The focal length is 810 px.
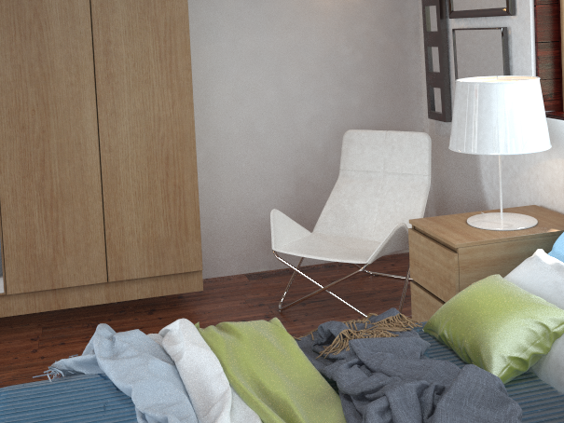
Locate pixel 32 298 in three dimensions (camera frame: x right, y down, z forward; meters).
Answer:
(-1.13, 0.38, 3.80)

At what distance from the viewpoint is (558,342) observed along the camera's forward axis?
7.91ft

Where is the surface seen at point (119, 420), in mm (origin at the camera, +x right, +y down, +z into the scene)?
(-442, 561, 2353)

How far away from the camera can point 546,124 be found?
10.5 feet

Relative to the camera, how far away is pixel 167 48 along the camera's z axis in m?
3.68

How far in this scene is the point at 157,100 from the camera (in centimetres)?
372

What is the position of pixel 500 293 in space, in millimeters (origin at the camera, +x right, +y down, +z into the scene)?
(676, 249, 2590)

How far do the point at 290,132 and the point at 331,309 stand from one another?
41.8 inches

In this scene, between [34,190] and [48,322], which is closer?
[34,190]

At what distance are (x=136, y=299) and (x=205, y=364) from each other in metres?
1.90

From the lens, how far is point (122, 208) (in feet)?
12.4

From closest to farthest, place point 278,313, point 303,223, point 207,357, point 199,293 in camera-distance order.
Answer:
point 207,357 → point 278,313 → point 199,293 → point 303,223

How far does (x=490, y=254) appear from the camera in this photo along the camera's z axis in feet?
10.3

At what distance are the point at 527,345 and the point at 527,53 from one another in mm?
1620

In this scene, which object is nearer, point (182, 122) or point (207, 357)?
point (207, 357)

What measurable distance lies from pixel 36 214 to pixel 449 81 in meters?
2.21

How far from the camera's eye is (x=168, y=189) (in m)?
3.82

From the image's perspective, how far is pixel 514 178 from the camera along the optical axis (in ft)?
12.6

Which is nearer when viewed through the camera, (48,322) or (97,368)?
(97,368)

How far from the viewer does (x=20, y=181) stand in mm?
3641

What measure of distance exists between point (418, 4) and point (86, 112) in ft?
6.72

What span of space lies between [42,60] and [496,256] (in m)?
2.09

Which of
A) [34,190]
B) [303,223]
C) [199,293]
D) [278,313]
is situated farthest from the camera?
[303,223]
